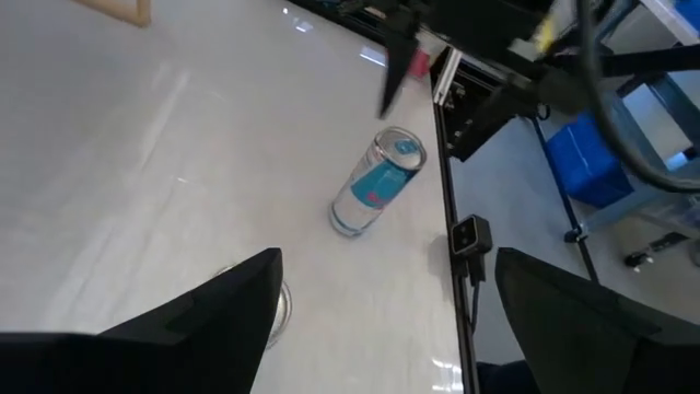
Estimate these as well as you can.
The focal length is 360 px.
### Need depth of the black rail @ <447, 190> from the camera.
Somewhere near 547 millimetres.

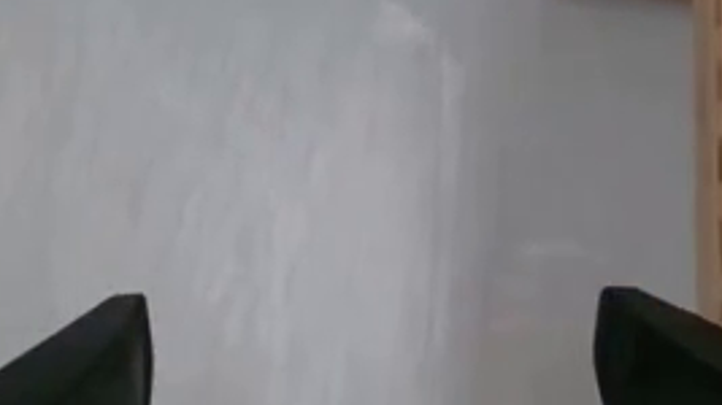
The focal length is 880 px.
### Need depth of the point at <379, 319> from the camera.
Somewhere near 433 millimetres.

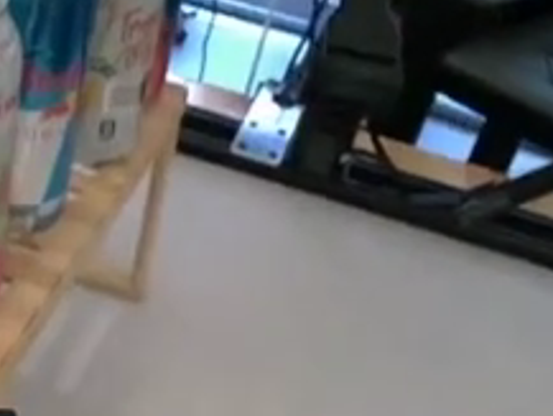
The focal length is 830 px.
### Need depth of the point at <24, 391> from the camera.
Somewhere near 506 millimetres.

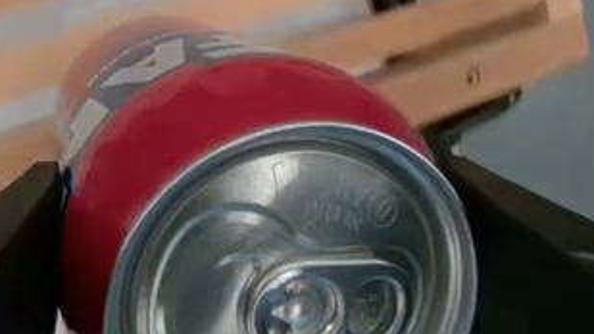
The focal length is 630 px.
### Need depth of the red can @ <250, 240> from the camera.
Somewhere near 87 millimetres.

